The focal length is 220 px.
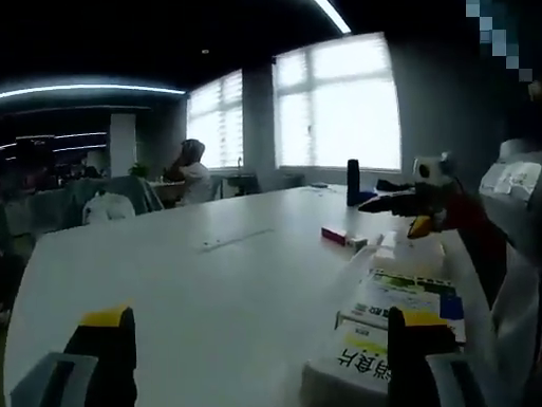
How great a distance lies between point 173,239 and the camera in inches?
23.11

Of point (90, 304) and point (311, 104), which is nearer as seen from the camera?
point (90, 304)

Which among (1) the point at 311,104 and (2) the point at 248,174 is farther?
(2) the point at 248,174

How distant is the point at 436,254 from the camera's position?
1.302 feet

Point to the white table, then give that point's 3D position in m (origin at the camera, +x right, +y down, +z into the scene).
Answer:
(194, 289), at (-0.124, 0.140, 0.333)

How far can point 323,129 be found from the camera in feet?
8.898

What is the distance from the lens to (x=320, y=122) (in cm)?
271.8

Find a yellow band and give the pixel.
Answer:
(363, 345)

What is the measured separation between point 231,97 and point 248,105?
500 millimetres

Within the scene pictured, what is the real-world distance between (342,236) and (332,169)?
7.573ft

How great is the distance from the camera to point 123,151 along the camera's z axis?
15.681 feet

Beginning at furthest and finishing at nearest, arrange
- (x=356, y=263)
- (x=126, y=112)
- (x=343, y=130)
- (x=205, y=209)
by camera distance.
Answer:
(x=126, y=112) → (x=343, y=130) → (x=205, y=209) → (x=356, y=263)

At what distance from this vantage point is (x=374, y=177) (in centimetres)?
236.8

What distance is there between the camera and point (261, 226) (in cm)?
70.6

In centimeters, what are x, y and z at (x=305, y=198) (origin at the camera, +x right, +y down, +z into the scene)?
(19.9, -3.0, 127.2)

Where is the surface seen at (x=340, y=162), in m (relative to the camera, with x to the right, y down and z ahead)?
(0.861, -0.509, 2.650)

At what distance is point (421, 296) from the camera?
0.592ft

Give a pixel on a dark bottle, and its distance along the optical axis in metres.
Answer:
[353, 182], 1.050 metres

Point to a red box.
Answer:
(337, 235)

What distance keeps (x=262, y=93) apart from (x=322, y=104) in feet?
3.289

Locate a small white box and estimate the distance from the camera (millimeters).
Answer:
(407, 254), 406 millimeters

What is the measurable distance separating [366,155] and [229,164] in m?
2.305
